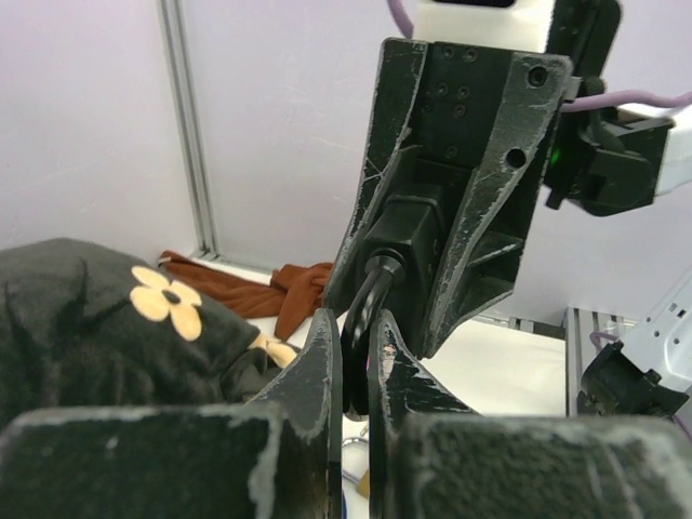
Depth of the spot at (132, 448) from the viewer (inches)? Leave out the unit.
1.3
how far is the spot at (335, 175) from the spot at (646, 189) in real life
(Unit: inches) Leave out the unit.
23.6
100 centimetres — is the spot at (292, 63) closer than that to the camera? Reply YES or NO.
YES
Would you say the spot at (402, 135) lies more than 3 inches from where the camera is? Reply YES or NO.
YES
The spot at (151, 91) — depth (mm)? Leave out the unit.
801
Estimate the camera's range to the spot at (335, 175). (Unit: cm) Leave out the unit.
83.3
